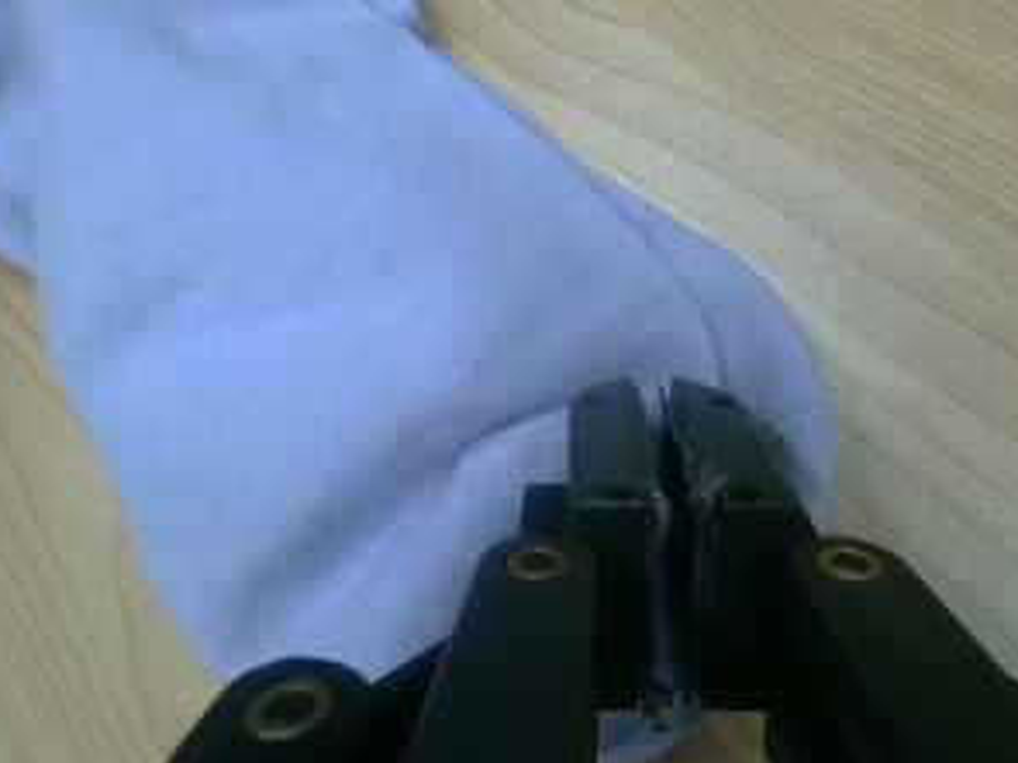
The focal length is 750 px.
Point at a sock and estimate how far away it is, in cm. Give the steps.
Location: (346, 277)
Opposite edges: (81, 413), (558, 148)
Span in the image = √((558 − 81)² + (413 − 148)²) = 546 px
Actual span ≈ 8.3 cm
Depth = focal length × actual span ÷ span in the image = 750 × 8.3 ÷ 546 = 11.4 cm
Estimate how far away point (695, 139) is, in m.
0.133
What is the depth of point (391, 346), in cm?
10.0
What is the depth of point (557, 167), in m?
0.110
